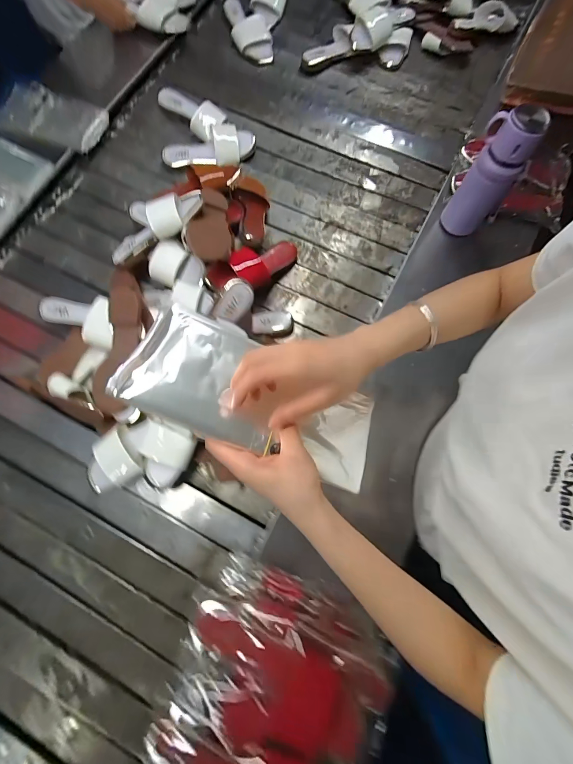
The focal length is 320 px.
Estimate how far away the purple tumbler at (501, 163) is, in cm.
60.4
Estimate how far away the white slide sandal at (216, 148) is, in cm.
80.0
